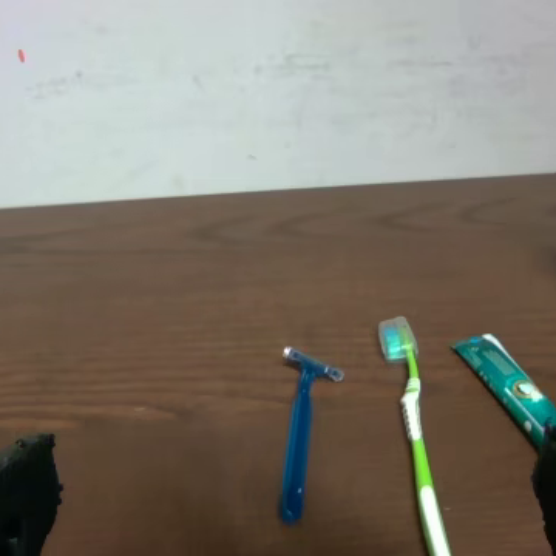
The approach-axis offset between the TCP and the toothbrush at (397, 340) is 23 cm.
Measured along the approach axis, the fingertips are short of the teal toothpaste tube by 16 cm.
The distance from the fingertips to the blue razor at (315, 369) is 26 cm.
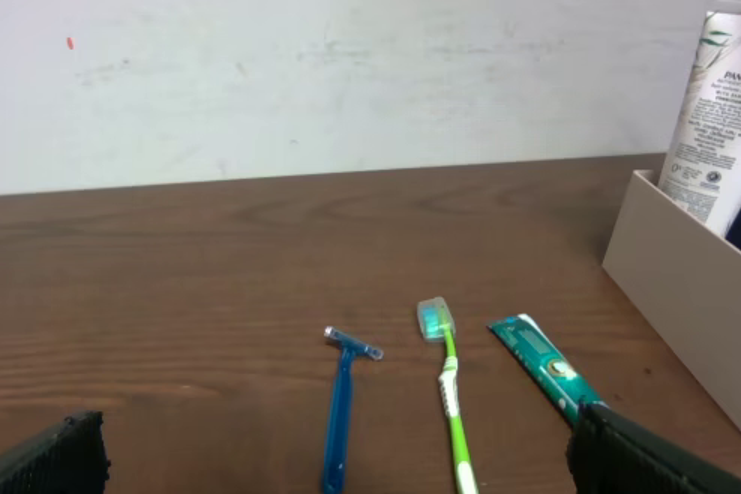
The approach-axis offset between the TCP and the toothbrush at (435, 320) is 23 cm.
Measured along the approach axis, the fingertips are short of the teal toothpaste tube at (566, 388) by 16 cm.
The distance from the fingertips to the blue razor is 26 cm.
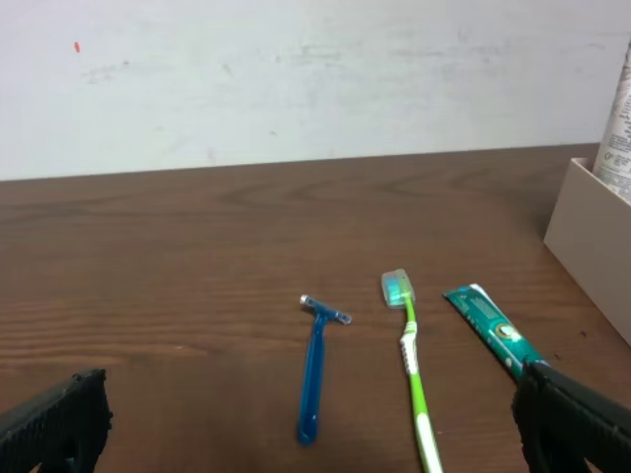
The approach-axis offset between the TCP and the toothbrush at (397, 289) is 23 cm.
Measured along the approach axis, the fingertips are short of the teal toothpaste tube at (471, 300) by 22 cm.
The distance from the fingertips to the blue razor is 26 cm.
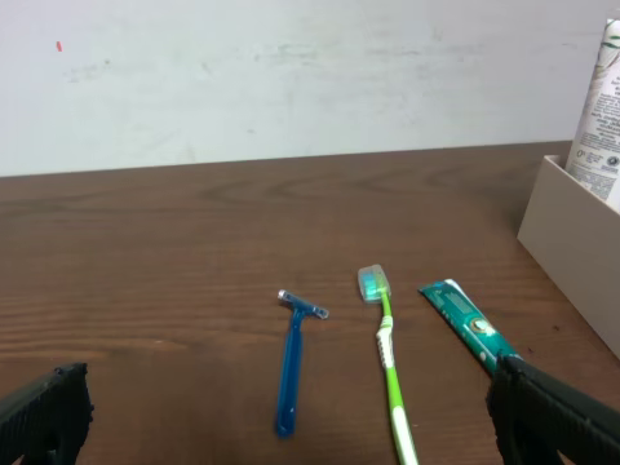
The approach-axis offset between the TCP and the toothbrush at (373, 284) is 23 cm.
Measured along the approach axis, the fingertips are short of the teal toothpaste tube at (488, 346) by 16 cm.
The distance from the fingertips to the blue razor is 26 cm.
